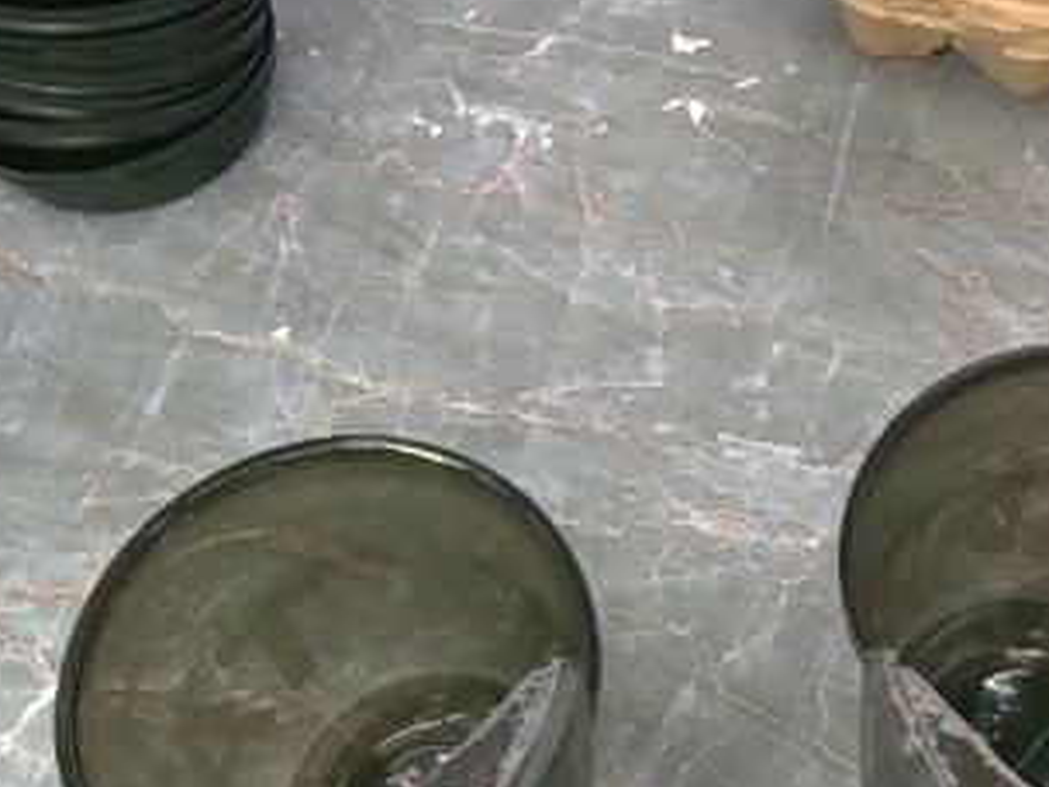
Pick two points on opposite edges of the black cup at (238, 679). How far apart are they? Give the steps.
Real span: about 8.6 cm
Edges: (64, 786), (529, 501)
Span in the image = sqrt((529 - 64)^2 + (786 - 501)^2) = 545 px
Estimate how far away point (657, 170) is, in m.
0.406
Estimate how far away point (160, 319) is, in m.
0.387
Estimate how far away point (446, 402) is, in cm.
37.5
